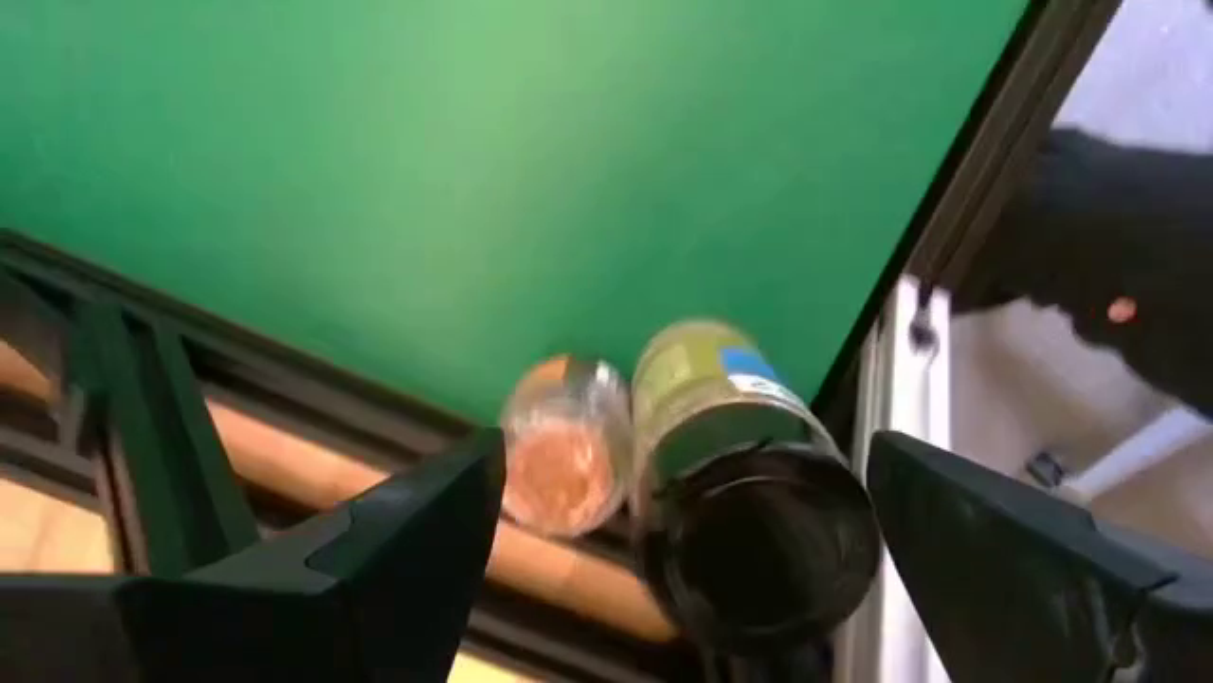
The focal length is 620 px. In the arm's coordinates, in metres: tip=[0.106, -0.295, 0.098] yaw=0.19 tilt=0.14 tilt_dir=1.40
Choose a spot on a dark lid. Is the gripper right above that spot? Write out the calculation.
Dark lid: at (743, 477)
Where the gripper would land: (628, 339)
Offset right in the image ≈ 0.014 m
Offset up in the image ≈ -0.005 m
Image right, in the arm's axes = (cos(yaw), sin(yaw)) = (cos(0.19), sin(0.19)) = (0.982, 0.189)
Image up, in the arm's axes = (-sin(yaw), cos(yaw)) = (-0.189, 0.982)
Move = offset right * image right + offset up * image up = 0.014 * (0.982, 0.189) + (-0.005) * (-0.189, 0.982) = (0.015, -0.002) m
New position = tip + move = (0.106, -0.295) + (0.015, -0.002) = (0.121, -0.297) m
Distance to move = sqrt(0.015^2 + (-0.002)^2) = 0.015 m
Lined up (within 0.02 m)? 0.015 < 0.02, so yes
